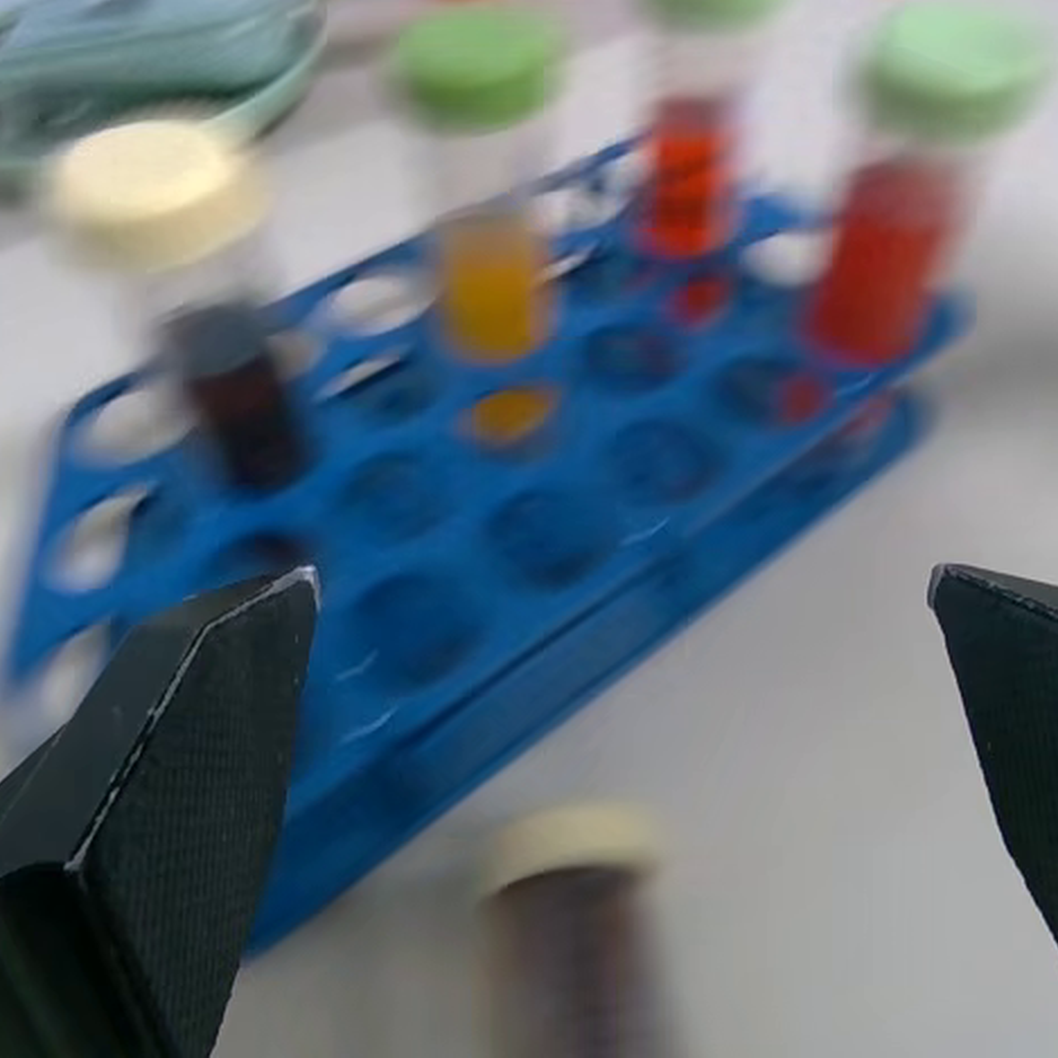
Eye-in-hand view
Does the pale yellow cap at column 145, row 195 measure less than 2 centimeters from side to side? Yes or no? No.
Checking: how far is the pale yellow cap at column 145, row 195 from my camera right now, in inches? 6.1 inches.
